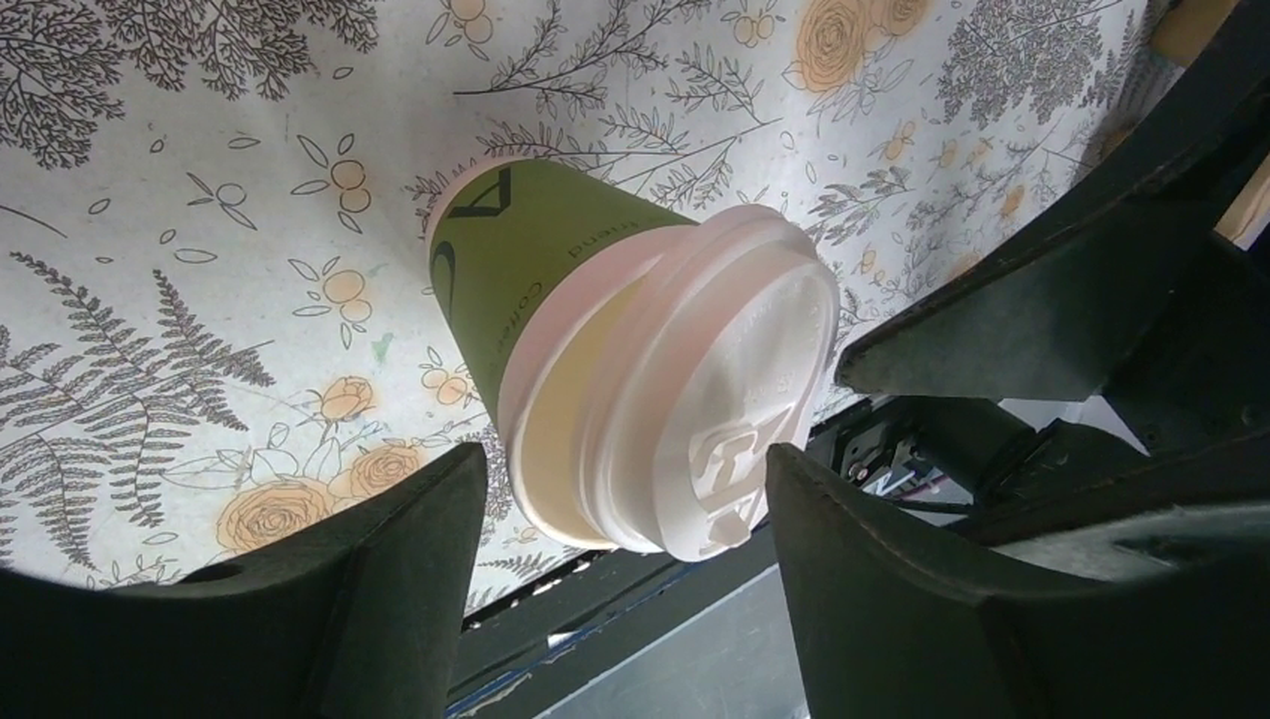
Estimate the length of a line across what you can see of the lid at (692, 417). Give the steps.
Real size ≈ 8.2 cm
Opposite edges: (622, 546), (797, 228)
Size in pixels = √((797 - 622)² + (546 - 228)²) = 363 px
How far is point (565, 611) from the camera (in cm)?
37.4
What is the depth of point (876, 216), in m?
0.338
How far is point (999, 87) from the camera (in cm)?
33.6
